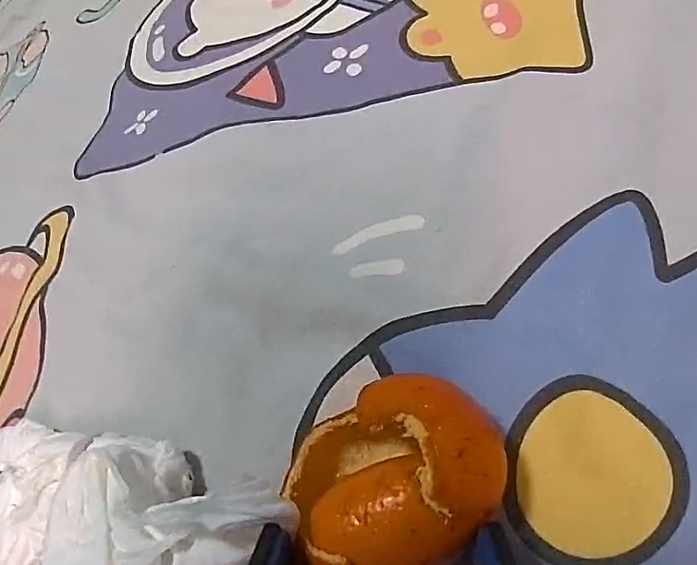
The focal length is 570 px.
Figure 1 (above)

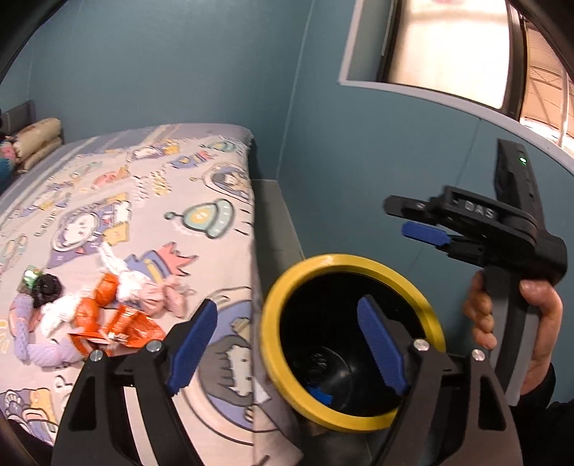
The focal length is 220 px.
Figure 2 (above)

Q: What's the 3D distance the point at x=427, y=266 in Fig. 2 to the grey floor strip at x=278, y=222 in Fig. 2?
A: Around 1043 millimeters
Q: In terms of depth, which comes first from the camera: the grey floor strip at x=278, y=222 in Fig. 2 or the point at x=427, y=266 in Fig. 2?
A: The point at x=427, y=266 in Fig. 2
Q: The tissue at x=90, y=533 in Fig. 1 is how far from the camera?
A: Around 129 millimeters
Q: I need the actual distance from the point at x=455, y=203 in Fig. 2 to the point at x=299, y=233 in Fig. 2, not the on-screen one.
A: Around 1111 millimeters
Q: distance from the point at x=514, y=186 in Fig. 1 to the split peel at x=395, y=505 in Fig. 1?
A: Around 99 millimeters
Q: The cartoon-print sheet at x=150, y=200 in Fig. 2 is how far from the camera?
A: Around 509 millimeters
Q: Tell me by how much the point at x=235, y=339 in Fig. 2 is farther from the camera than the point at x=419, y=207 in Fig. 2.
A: Around 127 millimeters
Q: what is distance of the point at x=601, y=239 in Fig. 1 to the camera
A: Around 142 millimeters
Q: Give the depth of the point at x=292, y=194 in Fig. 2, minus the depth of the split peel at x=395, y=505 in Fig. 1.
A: 1282 millimeters
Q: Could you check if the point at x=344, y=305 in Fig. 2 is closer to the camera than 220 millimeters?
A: No
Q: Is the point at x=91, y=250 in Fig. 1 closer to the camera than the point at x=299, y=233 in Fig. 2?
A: Yes
